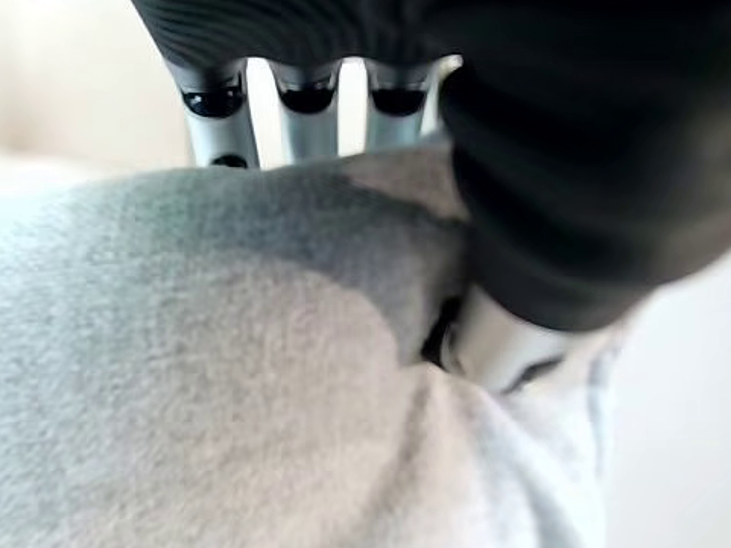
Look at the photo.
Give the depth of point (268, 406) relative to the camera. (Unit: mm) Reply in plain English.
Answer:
102 mm.
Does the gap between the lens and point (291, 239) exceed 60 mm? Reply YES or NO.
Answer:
YES
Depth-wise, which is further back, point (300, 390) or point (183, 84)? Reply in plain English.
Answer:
That's point (183, 84).
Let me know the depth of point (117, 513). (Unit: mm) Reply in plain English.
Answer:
Depth: 96 mm.
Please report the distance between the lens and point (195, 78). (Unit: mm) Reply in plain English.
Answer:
Roughly 120 mm from the viewpoint.
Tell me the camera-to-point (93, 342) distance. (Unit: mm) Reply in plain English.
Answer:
It's 105 mm away.
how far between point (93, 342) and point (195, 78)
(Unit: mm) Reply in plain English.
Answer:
Roughly 67 mm.
